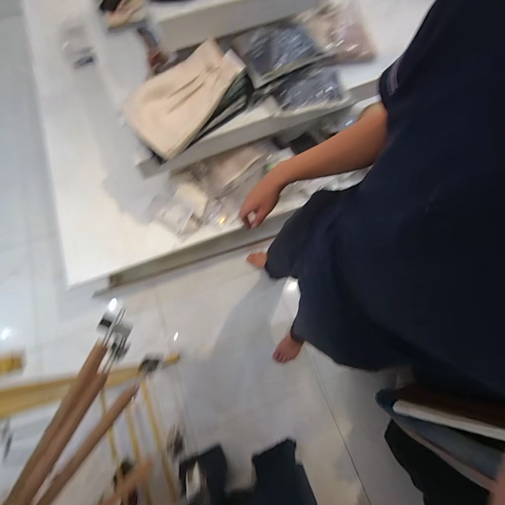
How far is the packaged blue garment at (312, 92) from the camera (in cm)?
113.5
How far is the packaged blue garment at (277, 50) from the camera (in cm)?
107.7
